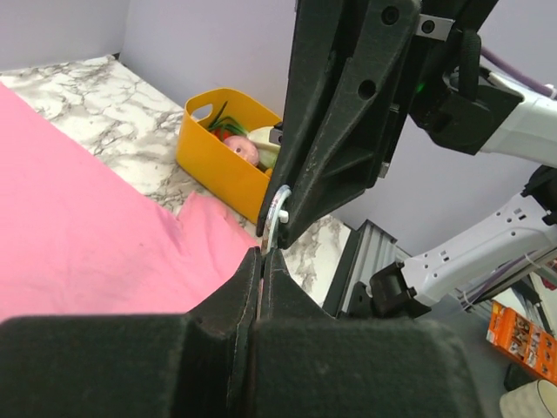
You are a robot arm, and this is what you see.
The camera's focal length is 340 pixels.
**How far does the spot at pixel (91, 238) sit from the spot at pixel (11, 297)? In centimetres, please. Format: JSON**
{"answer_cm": 11.8}

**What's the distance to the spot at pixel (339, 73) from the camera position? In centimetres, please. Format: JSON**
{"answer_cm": 16.6}

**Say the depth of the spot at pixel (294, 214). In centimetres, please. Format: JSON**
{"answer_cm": 15.0}

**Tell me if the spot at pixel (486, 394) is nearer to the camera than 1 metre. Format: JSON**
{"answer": true}

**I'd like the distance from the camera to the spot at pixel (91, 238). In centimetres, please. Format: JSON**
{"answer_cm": 47.2}

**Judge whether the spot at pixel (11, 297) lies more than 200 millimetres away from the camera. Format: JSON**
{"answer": true}

